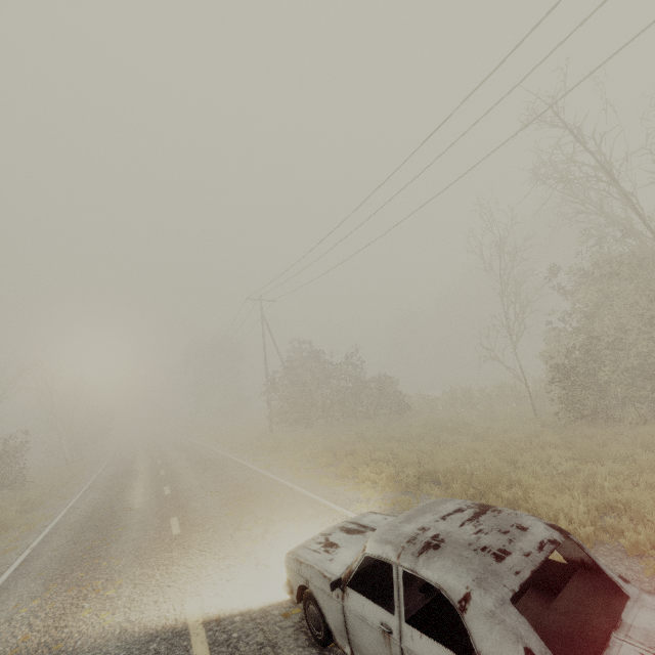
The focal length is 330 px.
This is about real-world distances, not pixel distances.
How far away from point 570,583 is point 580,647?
0.72 metres

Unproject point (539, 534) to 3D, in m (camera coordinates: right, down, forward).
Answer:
(1.86, 1.81, 2.86)

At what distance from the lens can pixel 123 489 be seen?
48.5 ft

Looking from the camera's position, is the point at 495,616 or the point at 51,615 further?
the point at 51,615

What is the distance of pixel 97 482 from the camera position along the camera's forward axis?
18.3m

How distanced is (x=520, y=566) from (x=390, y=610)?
2.07m

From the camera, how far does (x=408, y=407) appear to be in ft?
76.5

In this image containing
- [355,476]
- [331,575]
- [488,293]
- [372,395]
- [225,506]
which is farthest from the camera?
[488,293]

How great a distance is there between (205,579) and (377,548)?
4.35m

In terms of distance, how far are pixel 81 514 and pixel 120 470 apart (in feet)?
34.4

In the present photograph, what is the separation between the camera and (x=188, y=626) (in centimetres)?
455

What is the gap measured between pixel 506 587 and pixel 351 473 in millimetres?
9731

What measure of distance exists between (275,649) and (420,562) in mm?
2593

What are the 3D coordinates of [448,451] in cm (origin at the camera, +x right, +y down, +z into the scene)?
(411, 422, 1110)

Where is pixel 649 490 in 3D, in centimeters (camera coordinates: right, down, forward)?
(623, 316, 634)

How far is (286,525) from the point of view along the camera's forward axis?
7602 mm

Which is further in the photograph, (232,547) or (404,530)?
(232,547)

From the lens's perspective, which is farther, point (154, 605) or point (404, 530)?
point (154, 605)

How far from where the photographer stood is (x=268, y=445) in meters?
19.2

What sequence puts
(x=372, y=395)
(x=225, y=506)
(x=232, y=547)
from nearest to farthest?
(x=232, y=547) < (x=225, y=506) < (x=372, y=395)

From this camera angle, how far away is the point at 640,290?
1155 centimetres
